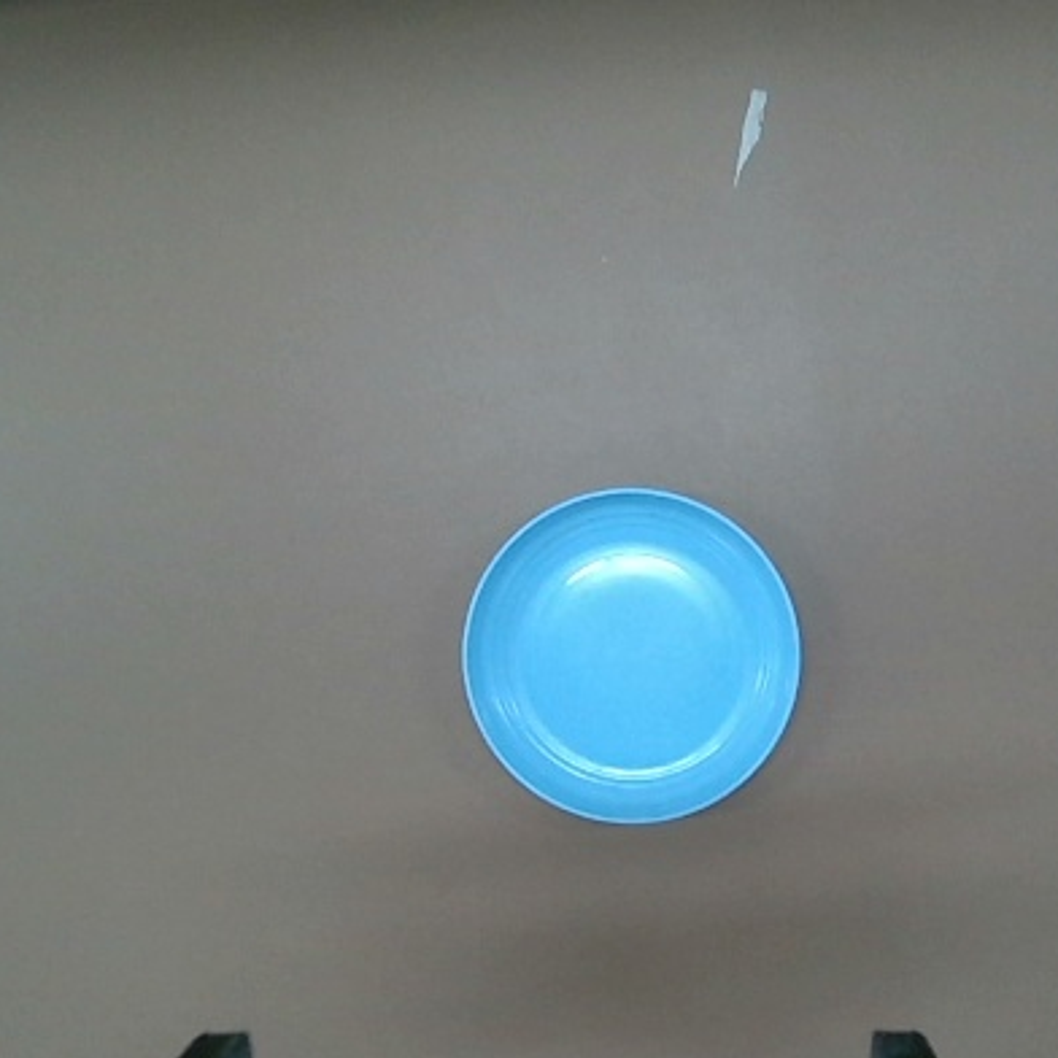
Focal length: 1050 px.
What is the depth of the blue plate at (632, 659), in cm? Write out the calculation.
True span: about 19.6 cm
Edge pixels: (514, 773), (749, 539)
Span in the image = sqrt((749 - 514)^2 + (773 - 539)^2) = 332 px
Distance from the camera = focal length * true span / span in the image = 1050 * 19.6 / 332 = 62.0 cm
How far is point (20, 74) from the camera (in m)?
0.614
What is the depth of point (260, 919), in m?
0.660
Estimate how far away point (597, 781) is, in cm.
63.1
